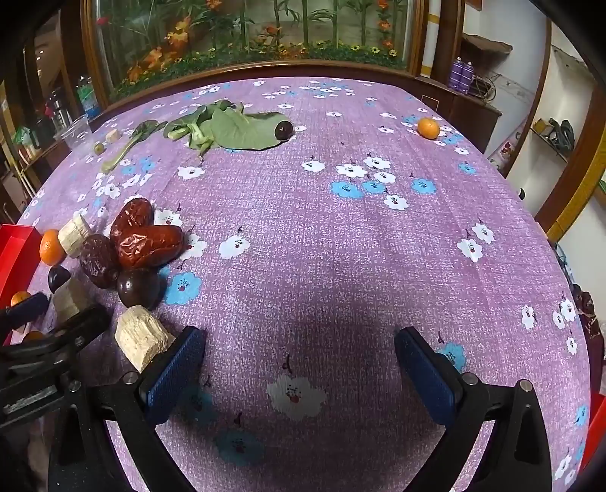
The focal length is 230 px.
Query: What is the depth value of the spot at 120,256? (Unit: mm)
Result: 117 mm
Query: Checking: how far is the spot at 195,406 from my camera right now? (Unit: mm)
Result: 90 mm
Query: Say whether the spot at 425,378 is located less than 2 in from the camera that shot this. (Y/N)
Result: N
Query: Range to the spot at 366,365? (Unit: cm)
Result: 10.4 cm
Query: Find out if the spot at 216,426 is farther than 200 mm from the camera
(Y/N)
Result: N
